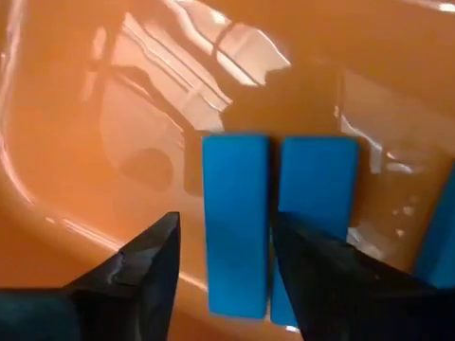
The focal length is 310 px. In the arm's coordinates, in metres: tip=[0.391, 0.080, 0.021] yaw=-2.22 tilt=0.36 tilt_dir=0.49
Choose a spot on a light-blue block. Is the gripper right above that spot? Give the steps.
Light-blue block: at (235, 154)
Spot straight below the gripper: (232, 218)
Offset right in the image ≈ 0.000 m
Offset up in the image ≈ 0.024 m
Image right, in the arm's axes = (cos(yaw), sin(yaw)) = (cos(-2.22), sin(-2.22)) = (-0.605, -0.797)
Image up, in the arm's axes = (-sin(yaw), cos(yaw)) = (0.797, -0.605)
Move = offset right × image right + offset up × image up = 0.000 × (-0.605, -0.797) + 0.024 × (0.797, -0.605) = (0.019, -0.015) m
New position = tip + move = (0.391, 0.080) + (0.019, -0.015) = (0.410, 0.065) m
Distance to move = √(0.019² + (-0.015)²) = 0.024 m
Lined up (within 0.02 m)? 0.024 ≥ 0.02, so no
